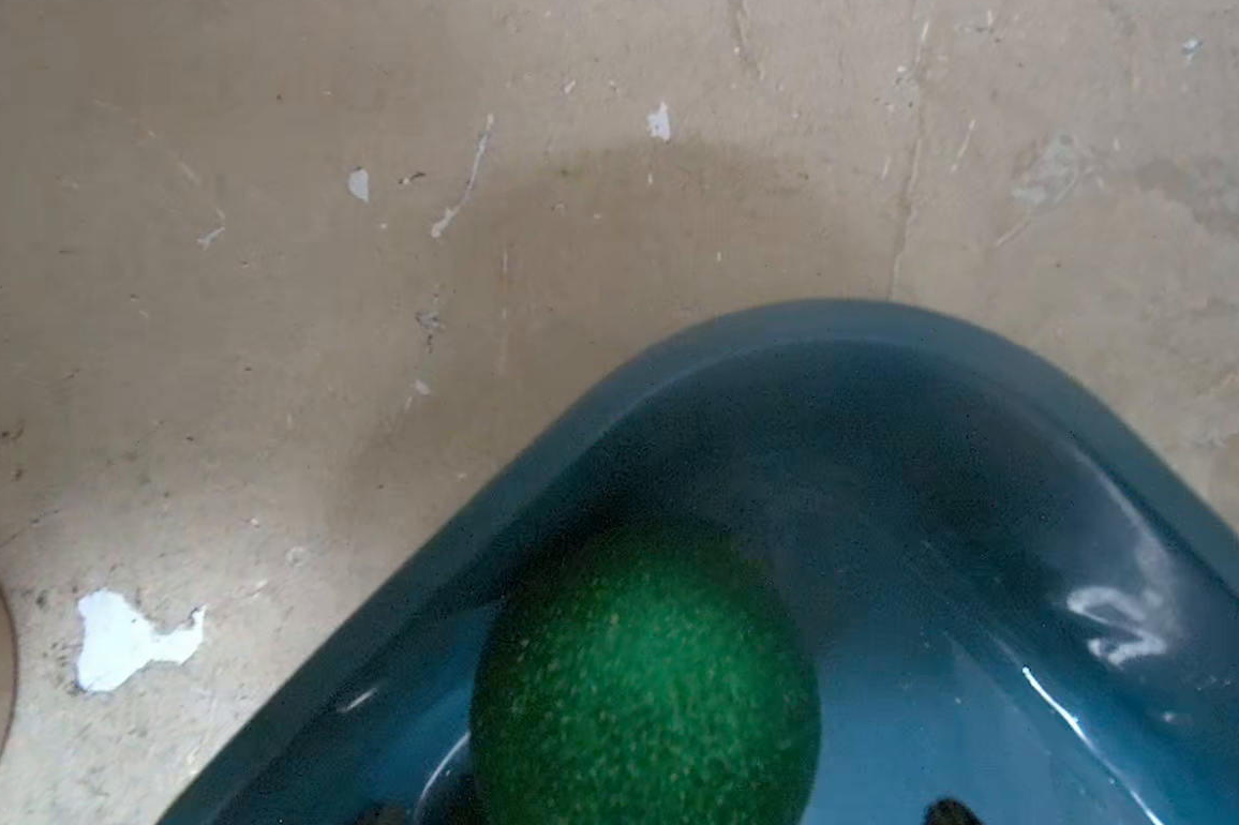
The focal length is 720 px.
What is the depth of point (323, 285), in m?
0.17
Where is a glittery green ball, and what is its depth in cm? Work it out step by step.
Pixel: (644, 709)
Endpoints: (489, 821), (798, 638)
Span in the image = √((798 - 489)² + (821 - 638)²) = 359 px
Physical span ≈ 5.3 cm
Depth = focal length · physical span / span in the image = 720 · 5.3 / 359 = 10.6 cm
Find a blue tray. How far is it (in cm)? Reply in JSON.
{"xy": [1073, 664], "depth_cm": 14.1}
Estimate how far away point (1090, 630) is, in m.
0.13
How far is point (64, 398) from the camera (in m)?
0.17
